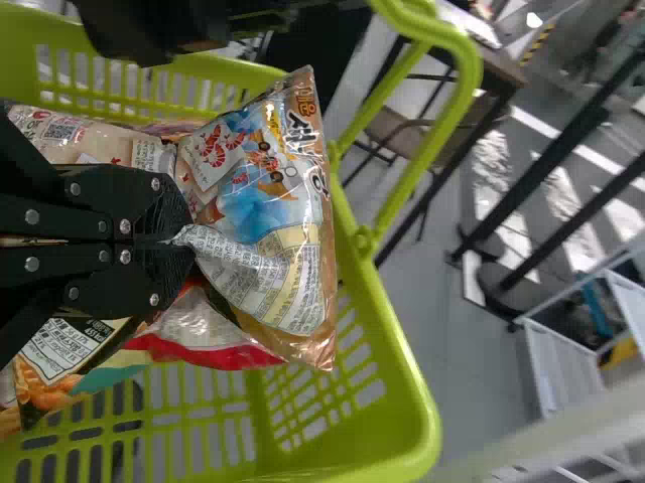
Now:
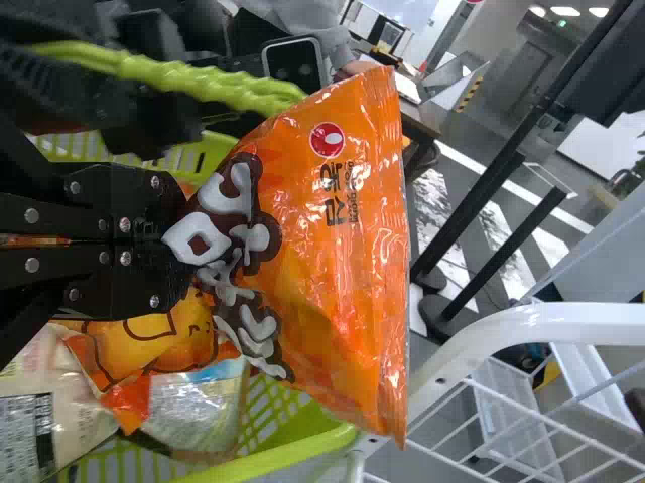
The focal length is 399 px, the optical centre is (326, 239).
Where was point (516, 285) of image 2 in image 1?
[583, 256]
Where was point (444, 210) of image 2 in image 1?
[505, 173]
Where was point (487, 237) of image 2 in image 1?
[550, 203]
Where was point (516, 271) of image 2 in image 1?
[583, 241]
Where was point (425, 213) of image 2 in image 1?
[484, 176]
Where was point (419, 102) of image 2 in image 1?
[499, 47]
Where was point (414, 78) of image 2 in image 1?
[488, 22]
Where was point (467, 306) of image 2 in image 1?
[527, 276]
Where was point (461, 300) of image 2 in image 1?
[521, 270]
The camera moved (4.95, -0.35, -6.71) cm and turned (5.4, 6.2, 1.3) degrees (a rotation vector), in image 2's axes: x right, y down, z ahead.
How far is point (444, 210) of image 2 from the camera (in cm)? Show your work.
In image 1: (505, 173)
Lens distortion: small
With the camera's turn undone = (505, 173) rotated by (-5.4, -6.2, -1.3) degrees = (453, 210)
Disparity in x = 453 - 444 = 9 px, too small to triangulate
Depth by eye: about 338.6 cm
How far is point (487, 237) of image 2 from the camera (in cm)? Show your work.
In image 1: (550, 203)
Lens distortion: small
With the camera's turn undone = (550, 203) rotated by (-5.4, -6.2, -1.3) degrees = (495, 237)
Disparity in x = 495 - 487 = 8 px, too small to triangulate
Depth by eye: about 334.3 cm
